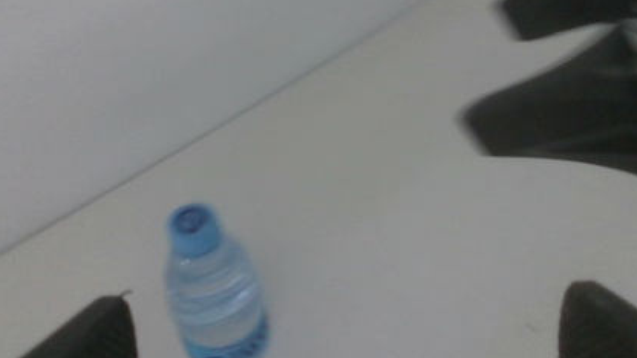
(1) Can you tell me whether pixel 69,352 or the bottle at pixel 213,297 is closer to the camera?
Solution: Pixel 69,352
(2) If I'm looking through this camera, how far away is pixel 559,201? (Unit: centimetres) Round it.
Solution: 62 centimetres
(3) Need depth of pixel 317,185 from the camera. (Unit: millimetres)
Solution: 655 millimetres
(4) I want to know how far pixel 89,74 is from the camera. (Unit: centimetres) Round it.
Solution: 56 centimetres
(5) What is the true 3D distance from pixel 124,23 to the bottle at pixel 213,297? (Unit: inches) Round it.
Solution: 10 inches
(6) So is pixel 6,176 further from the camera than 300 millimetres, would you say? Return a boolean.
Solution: True
